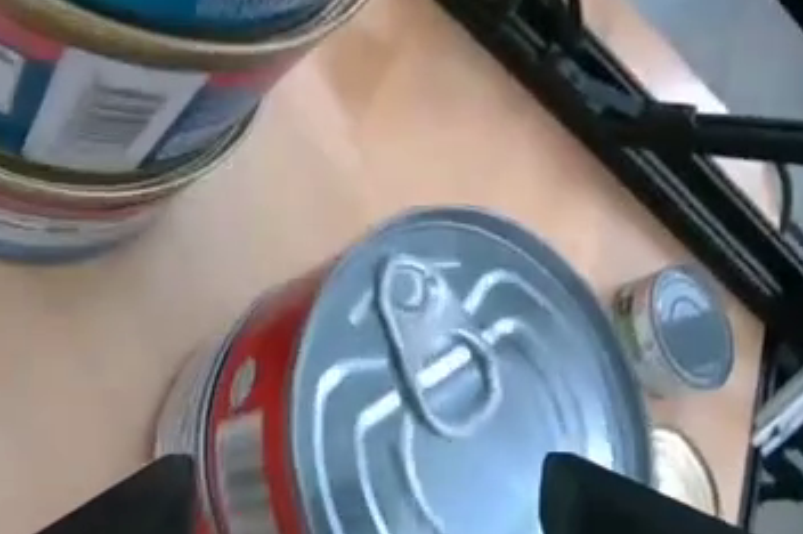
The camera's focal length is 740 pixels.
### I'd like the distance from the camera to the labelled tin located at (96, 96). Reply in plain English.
10.2 cm.

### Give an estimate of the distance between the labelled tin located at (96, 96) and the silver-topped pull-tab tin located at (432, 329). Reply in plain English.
They're about 6.3 cm apart.

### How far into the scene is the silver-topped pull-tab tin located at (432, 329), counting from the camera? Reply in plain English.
It's roughly 12.4 cm from the lens.

